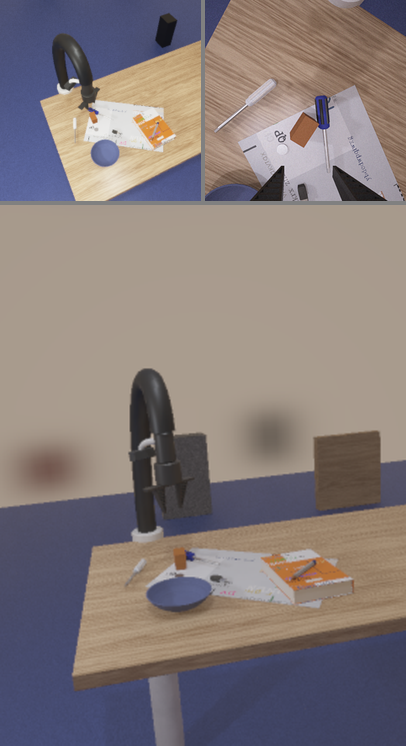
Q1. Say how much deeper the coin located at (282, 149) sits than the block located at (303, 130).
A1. about 0.034m

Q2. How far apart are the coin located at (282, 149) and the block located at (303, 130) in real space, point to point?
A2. about 0.069m

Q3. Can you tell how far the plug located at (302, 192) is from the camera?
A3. about 0.262m

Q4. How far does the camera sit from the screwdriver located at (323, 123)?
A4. about 0.244m

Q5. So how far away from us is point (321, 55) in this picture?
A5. about 0.257m

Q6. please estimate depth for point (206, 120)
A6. about 0.238m

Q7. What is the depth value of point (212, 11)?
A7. about 0.887m

